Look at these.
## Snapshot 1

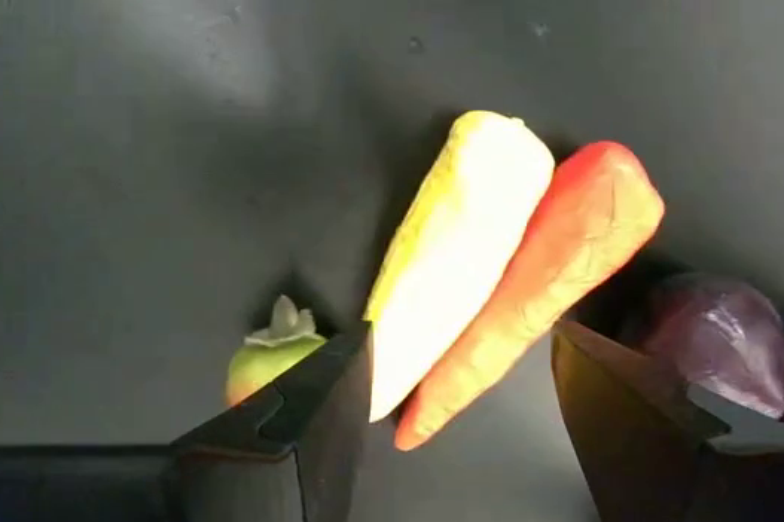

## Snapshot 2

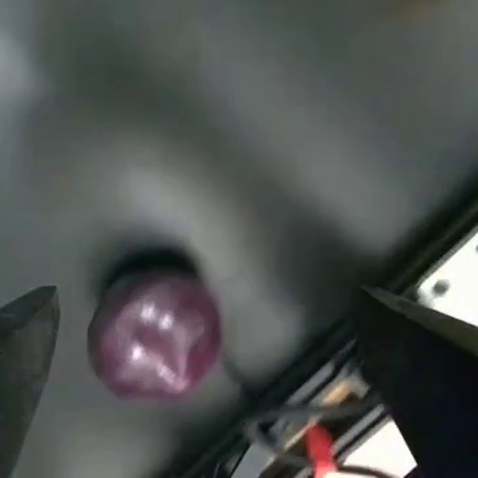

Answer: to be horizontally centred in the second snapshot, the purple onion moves right.
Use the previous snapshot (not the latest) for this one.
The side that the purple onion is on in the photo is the right.
